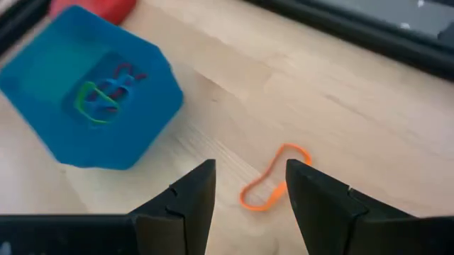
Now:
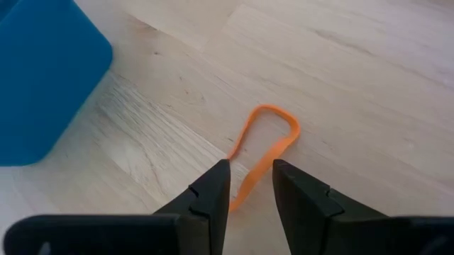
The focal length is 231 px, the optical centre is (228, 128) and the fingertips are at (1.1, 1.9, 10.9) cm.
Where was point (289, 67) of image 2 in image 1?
[306, 119]
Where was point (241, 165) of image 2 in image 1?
[271, 182]
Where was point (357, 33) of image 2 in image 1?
[354, 100]
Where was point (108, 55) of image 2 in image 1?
[180, 99]
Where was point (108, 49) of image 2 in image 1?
[181, 95]
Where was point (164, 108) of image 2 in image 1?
[218, 138]
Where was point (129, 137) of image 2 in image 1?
[193, 156]
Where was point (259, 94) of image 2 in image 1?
[285, 135]
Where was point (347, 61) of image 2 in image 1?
[346, 119]
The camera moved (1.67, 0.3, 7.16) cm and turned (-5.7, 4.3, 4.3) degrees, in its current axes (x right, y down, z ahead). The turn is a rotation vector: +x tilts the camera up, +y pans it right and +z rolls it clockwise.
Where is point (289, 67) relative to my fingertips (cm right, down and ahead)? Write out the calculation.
Same point in image 1: (306, 119)
Lens distortion: small
Without the rotation = (306, 119) rotated by (5.7, -4.3, -4.3) degrees = (286, 91)
Disparity in y = 91 − 67 = 24 px
Pixels from centre = 91 − 128 = -37 px
Depth = (focal length × move down − pixels from centre × move ahead) / disparity = (231 × 0.3 − (-37) × 7.16) / 24 = (69.3 − (-264.92)) / 24 = 334.22 / 24 = 13.9 cm
Right of the camera = (x − centre x) × depth / focal length = (289 − 228) × 13.9 / 231 = 3.7 cm
Down from the camera = (y − centre y) × depth / focal length = (67 − 128) × 13.9 / 231 = -3.7 cm
Offset = (right, down, depth) − fingertips = (3.7, -3.7, 13.9) − (1.1, 1.9, 10.9) = (2.6, -5.6, 3.0) cm
Would closing now pinch that exact spot? no
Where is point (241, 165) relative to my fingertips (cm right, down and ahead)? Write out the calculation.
Same point in image 1: (271, 182)
Lens distortion: small
Without the rotation = (271, 182) rotated by (5.7, -4.3, -4.3) degrees = (256, 155)
Disparity in x = 256 − 241 = 15 px
Pixels from centre = 256 − 228 = 28 px
Depth = (focal length × move right − pixels from centre × move ahead) / disparity = (231 × 1.67 − 28 × 7.16) / 15 = (385.77 − 200.48) / 15 = 185.29 / 15 = 12.4 cm
Right of the camera = (x − centre x) × depth / focal length = (241 − 228) × 12.4 / 231 = 0.7 cm
Down from the camera = (y − centre y) × depth / focal length = (165 − 128) × 12.4 / 231 = 2.0 cm
Offset = (right, down, depth) − fingertips = (0.7, 2.0, 12.4) − (1.1, 1.9, 10.9) = (-0.4, 0.1, 1.5) cm
Would closing now pinch that exact spot? maybe
